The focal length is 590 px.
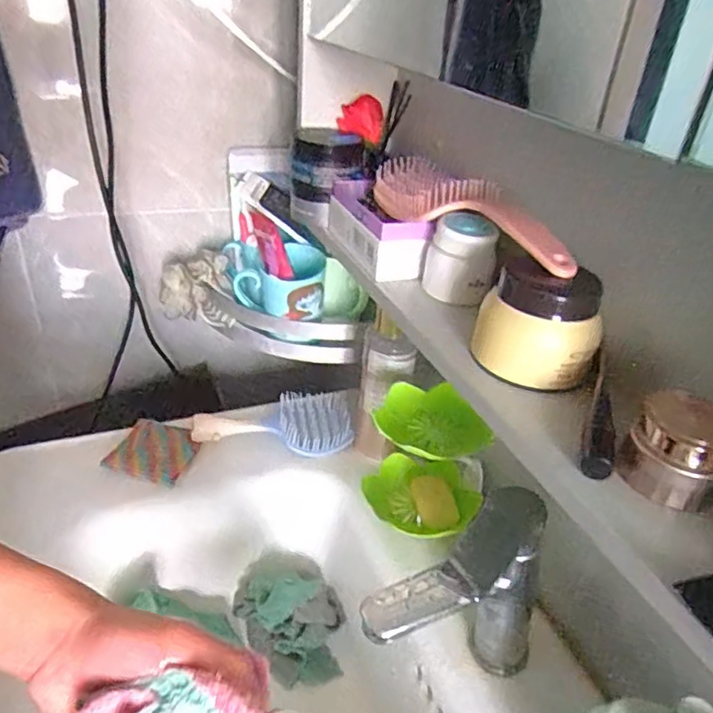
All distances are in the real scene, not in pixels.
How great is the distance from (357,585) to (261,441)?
195 mm

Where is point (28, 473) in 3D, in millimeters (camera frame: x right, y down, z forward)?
(-350, 125, 633)

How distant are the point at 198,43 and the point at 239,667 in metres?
0.656

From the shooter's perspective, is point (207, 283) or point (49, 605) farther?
point (207, 283)

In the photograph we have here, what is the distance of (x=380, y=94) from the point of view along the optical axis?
626 millimetres

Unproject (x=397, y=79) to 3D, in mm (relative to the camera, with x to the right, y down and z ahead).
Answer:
(41, -279, 603)

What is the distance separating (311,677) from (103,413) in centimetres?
49.6

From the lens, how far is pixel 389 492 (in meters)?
0.591

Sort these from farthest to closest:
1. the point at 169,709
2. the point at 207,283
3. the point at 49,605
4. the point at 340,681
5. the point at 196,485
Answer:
the point at 207,283 > the point at 196,485 > the point at 340,681 > the point at 49,605 > the point at 169,709

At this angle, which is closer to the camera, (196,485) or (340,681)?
(340,681)

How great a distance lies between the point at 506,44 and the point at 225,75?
0.393 meters

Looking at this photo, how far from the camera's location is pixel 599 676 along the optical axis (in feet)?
1.532

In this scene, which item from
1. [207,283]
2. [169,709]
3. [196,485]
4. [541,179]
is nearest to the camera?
[169,709]

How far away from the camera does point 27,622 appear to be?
31.5 cm

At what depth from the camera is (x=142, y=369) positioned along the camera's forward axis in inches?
34.08

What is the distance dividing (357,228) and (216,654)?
0.355 m

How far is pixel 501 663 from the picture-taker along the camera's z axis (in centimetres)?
48.5

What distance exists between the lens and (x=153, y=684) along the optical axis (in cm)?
29.5

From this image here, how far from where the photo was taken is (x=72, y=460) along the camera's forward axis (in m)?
0.645

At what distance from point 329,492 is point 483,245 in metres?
0.345

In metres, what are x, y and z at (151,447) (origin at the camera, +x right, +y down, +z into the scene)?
(-0.232, 0.104, 0.672)

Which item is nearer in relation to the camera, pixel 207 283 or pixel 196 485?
pixel 196 485

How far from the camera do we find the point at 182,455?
26.34 inches
